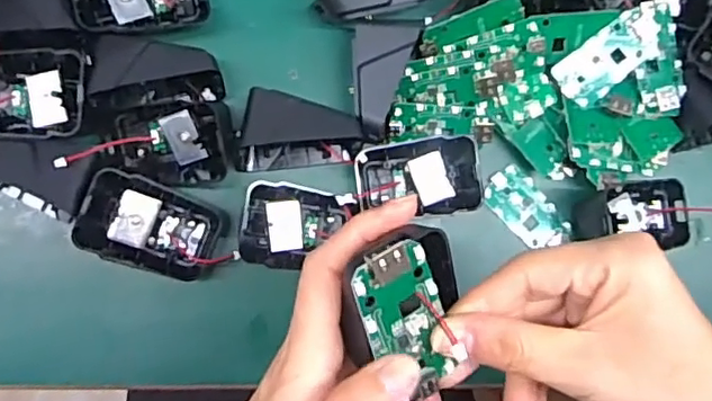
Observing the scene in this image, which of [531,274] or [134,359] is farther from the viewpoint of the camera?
[134,359]

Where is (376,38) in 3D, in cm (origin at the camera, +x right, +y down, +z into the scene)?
(1.2, -9.0, 36.2)

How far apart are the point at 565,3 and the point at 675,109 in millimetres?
94

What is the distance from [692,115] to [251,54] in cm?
26.9

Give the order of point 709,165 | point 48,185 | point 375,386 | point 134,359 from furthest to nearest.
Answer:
point 709,165
point 134,359
point 48,185
point 375,386

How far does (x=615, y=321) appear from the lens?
0.225 m

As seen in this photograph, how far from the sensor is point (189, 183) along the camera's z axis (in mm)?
354

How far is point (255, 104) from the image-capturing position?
356 mm

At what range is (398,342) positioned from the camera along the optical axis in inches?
9.10

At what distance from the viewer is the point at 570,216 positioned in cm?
40.8

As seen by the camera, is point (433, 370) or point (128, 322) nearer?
point (433, 370)

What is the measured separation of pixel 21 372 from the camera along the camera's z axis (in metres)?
0.350

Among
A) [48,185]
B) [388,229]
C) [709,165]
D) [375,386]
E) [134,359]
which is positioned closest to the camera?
[375,386]

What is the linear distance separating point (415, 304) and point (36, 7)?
256 millimetres

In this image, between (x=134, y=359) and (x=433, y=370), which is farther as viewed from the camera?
(x=134, y=359)

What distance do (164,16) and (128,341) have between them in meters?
0.184

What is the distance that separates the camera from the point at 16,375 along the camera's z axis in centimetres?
34.9

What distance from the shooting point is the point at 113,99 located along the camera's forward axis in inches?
14.53

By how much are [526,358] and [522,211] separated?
192 mm

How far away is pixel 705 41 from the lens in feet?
1.271

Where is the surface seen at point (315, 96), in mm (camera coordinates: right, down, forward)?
(-24, -63, 394)

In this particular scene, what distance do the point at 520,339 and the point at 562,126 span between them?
206 mm

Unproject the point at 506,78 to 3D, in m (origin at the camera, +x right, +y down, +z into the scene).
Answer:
(0.090, -0.073, 0.385)
